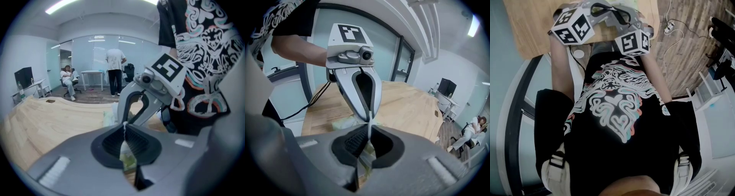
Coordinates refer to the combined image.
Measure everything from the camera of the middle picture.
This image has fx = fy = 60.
Which is more close to camera, the wet wipe at pixel (369, 123) or the wooden table at pixel (409, 107)? Answer in a sentence. Between the wet wipe at pixel (369, 123) and the wooden table at pixel (409, 107), the lens is nearest to the wet wipe.
How far into the scene is the spot at pixel (351, 94), counting from the camera? Answer in a sentence. The range from the camera to the spot at pixel (351, 94) is 10.4 cm.
What's the depth of the spot at pixel (332, 101) in this frame? Answer in a sentence. The range from the camera to the spot at pixel (332, 101) is 26.2 cm.
How far is the spot at pixel (366, 91) from me, looking through this camera? Answer in a sentence. The camera is separated from the spot at pixel (366, 91) by 13.3 cm.
is the camera less than 80 cm away from the spot at pixel (389, 80) No.
